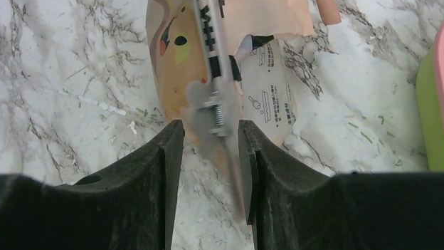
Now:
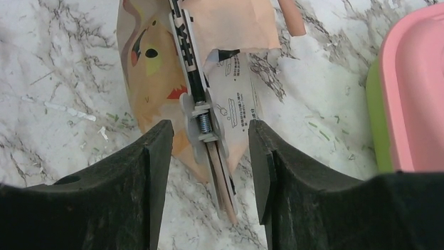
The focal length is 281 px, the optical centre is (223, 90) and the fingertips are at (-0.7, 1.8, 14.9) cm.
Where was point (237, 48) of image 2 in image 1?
[270, 33]
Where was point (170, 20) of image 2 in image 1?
[194, 2]
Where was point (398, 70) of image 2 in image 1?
out of view
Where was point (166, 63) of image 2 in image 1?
[195, 50]
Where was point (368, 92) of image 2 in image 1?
[418, 91]
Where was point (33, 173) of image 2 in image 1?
[66, 165]
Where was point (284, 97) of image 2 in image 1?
[321, 95]
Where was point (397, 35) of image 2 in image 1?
out of view
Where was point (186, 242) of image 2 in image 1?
[212, 244]
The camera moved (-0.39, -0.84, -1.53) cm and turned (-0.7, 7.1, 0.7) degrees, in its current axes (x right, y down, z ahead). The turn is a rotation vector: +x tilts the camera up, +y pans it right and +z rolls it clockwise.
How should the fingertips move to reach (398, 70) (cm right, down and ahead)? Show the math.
Match in image 1: out of view, so can't triangulate
Estimated depth: about 25.6 cm
Right of the camera: about 16.1 cm
Down from the camera: about -1.8 cm
From the fingertips = (right, down, depth) - fingertips = (16.1, -1.8, 25.6) - (-0.7, 1.8, 14.9) = (16.8, -3.6, 10.7) cm
If I closed now, would that point be between the fingertips? no
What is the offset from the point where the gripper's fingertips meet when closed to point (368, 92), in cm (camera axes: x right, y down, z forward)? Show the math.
Match in image 1: (418, 91)
Lens distortion: small
Corrected for the turn = (418, 91) rotated by (0.7, -7.1, -0.7) degrees = (370, 86)
Parallax in y = 86 - 92 = -6 px, too small to triangulate
Estimated depth: about 31.8 cm
Right of the camera: about 16.6 cm
Down from the camera: about 0.3 cm
From the fingertips = (right, down, depth) - fingertips = (16.6, 0.3, 31.8) - (-0.7, 1.8, 14.9) = (17.3, -1.5, 16.9) cm
If I closed now, would that point be between the fingertips? no
